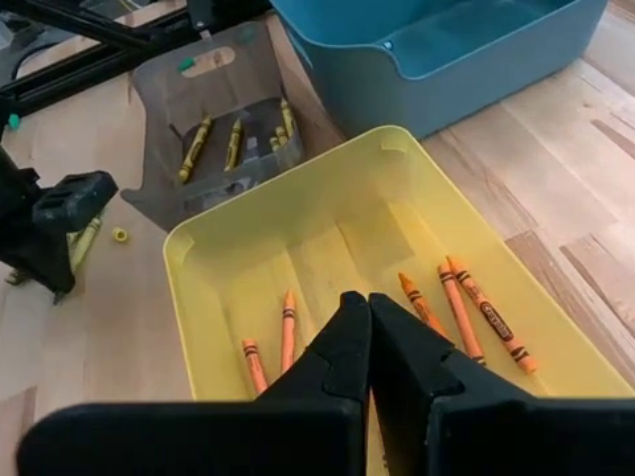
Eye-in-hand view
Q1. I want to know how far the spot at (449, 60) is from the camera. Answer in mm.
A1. The depth is 418 mm.

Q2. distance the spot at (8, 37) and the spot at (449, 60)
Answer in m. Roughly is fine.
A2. It's about 3.57 m.

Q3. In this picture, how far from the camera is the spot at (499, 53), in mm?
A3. Depth: 312 mm.

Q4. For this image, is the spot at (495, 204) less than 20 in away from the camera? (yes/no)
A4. yes

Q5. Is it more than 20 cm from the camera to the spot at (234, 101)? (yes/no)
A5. yes

